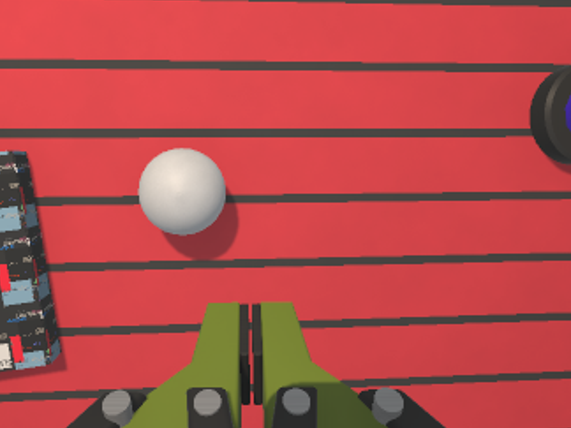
What's the camera's distance to the ball @ x=182, y=191, in cm? Answer in JSON.
Answer: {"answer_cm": 27.8}
In this picture, how far from the camera is point x=355, y=215, in cm? Answer in JSON.
Answer: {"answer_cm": 37.1}
Tell me if point x=473, y=293 is farther away than point x=178, y=13. Answer in JSON.
Answer: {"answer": true}
